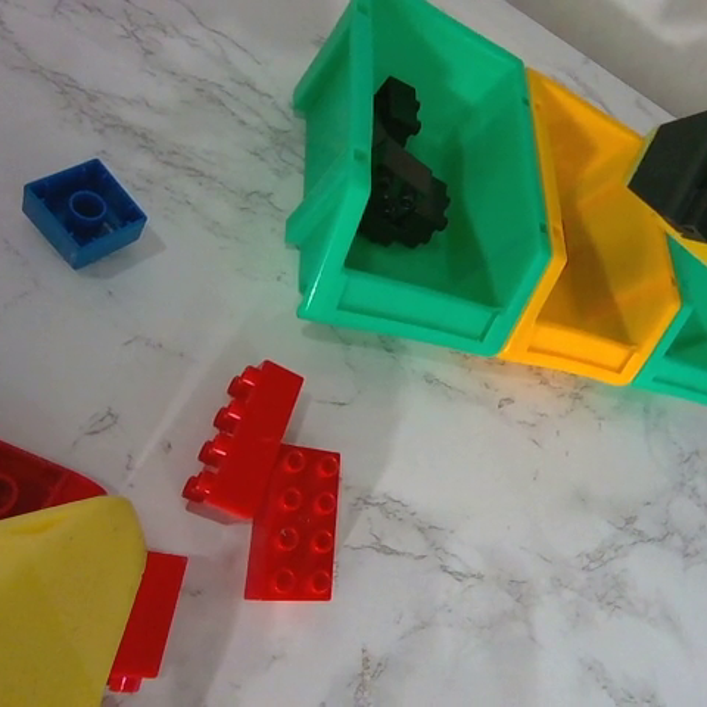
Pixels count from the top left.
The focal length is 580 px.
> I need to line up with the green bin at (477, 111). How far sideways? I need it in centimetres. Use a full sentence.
The sideways correction needed to align the end effector with the green bin at (477, 111) is 2.7 centimetres right.
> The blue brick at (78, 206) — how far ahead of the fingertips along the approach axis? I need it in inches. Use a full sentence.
The gripper's remaining advance to be level with the blue brick at (78, 206) is 6.3 inches.
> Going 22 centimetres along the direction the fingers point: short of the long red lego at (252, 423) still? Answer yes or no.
No
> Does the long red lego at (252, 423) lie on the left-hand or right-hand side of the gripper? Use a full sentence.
The side of the gripper that the long red lego at (252, 423) is on is the left.
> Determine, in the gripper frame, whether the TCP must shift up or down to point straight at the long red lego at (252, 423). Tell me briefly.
Shift down.
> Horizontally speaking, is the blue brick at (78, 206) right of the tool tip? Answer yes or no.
No
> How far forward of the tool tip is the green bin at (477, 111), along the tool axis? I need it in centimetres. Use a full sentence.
Ignoring sideways offset, the green bin at (477, 111) is ahead of the fingertips along the gripper's axis by 33.2 centimetres.
